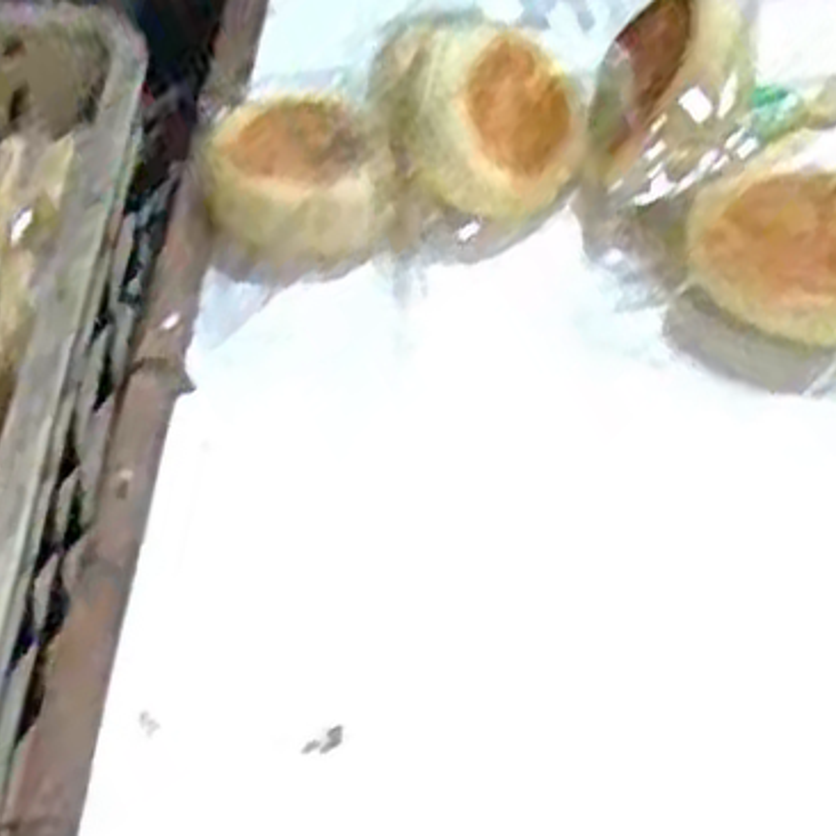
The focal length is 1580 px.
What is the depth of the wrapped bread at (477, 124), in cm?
69.0
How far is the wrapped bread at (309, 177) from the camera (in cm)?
68.1
